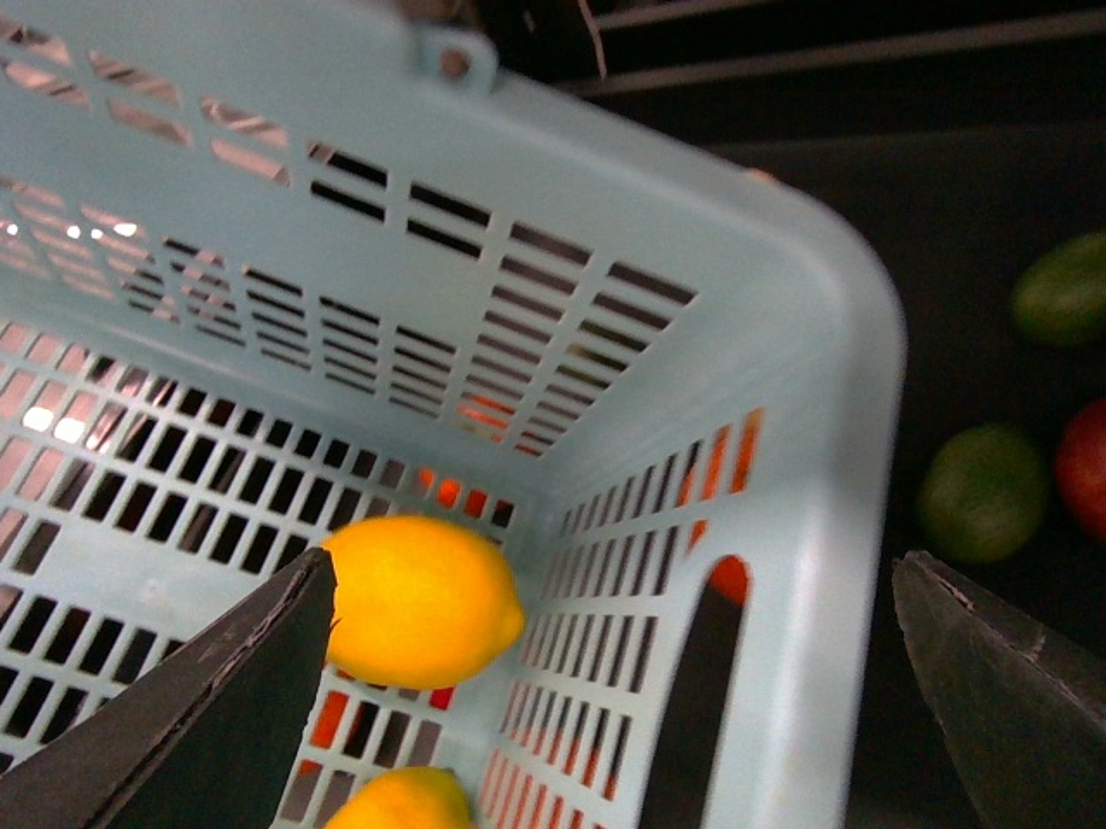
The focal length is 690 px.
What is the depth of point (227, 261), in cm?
24.4
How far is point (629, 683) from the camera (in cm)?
20.7
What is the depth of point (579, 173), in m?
0.170
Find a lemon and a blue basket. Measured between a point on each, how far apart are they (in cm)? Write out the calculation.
Lemon: at (427, 608), depth ≈ 24.1 cm
Blue basket: at (336, 275), depth ≈ 23.3 cm
Gap in the image plane ≈ 11.9 cm
Depth gap = 24.1 - 23.3 = 0.8 cm
Total distance = sqrt(gap in the image plane^2 + depth gap^2) = sqrt(11.9^2 + 0.8^2) = 11.9 cm
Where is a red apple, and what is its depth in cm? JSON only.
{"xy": [1080, 456], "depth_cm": 35.0}
